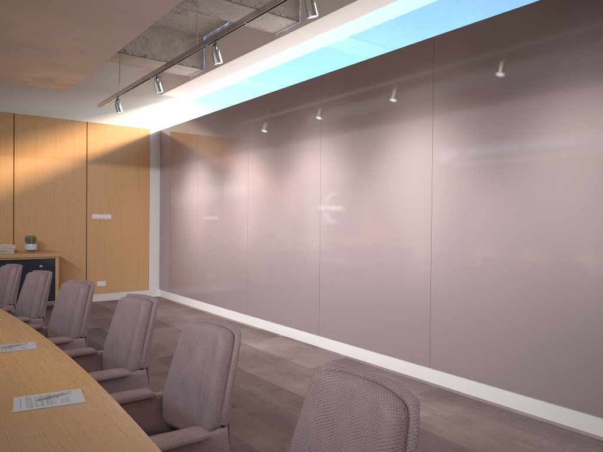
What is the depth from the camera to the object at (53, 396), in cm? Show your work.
Edge pixels: (36, 399), (70, 391)
Actual span across the view ≈ 13.2 cm
Apparent span = sqrt((70 - 36)^2 + (399 - 391)^2) = 35 px
Focal length ≈ 520 px
Distance from the camera = focal length * actual span / apparent span = 520 * 13.2 / 35 = 196.1 cm
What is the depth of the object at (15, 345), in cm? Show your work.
Edge pixels: (0, 346), (26, 343)
Actual span across the view ≈ 13.9 cm
Apparent span = sqrt((26 - 0)^2 + (346 - 343)^2) = 26 px
Distance from the camera = focal length * actual span / apparent span = 520 * 13.9 / 26 = 278.0 cm
